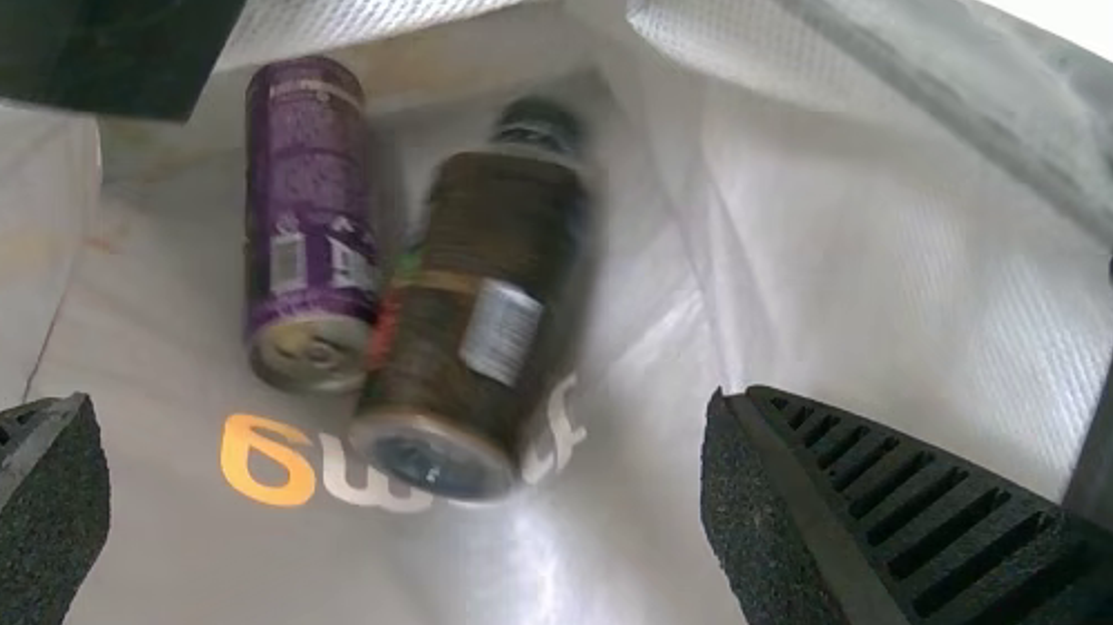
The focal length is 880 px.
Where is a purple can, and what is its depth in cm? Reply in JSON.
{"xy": [311, 244], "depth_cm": 33.9}
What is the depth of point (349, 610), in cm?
30.2
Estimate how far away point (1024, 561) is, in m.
0.076
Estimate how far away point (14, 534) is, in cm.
9.0
